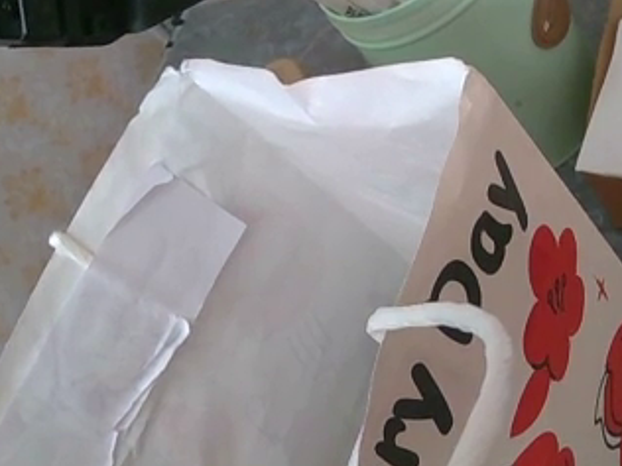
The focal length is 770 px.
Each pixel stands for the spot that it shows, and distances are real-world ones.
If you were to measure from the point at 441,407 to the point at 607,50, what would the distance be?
1.028 ft

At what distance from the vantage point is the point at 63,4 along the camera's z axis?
0.224 meters

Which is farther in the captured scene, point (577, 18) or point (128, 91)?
point (128, 91)

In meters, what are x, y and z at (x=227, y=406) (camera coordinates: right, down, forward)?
(-0.031, 0.065, 0.283)

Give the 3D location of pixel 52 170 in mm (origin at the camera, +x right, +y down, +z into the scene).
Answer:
(-274, -65, 836)

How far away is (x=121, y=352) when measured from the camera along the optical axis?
249mm

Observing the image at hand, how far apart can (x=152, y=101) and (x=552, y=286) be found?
0.132 metres

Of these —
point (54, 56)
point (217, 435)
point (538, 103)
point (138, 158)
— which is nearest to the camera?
point (138, 158)

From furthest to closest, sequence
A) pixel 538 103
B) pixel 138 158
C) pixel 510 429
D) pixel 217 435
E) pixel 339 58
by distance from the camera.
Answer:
pixel 339 58, pixel 538 103, pixel 217 435, pixel 138 158, pixel 510 429

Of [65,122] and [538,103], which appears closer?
[538,103]

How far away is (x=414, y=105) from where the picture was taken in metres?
0.184

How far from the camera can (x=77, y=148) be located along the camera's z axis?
0.856m

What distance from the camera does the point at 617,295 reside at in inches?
8.96

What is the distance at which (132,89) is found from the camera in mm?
903

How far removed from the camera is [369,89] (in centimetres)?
18.8

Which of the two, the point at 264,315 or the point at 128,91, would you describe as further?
the point at 128,91

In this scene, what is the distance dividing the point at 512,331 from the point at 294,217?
0.120 m

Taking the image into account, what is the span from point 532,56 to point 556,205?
23.9 cm

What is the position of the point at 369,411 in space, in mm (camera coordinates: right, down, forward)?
(12, 36, 151)

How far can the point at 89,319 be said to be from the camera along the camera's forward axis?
24.0 cm

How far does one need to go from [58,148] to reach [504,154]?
0.742m

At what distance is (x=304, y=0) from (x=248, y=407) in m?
0.514

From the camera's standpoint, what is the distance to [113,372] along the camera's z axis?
24.8 cm
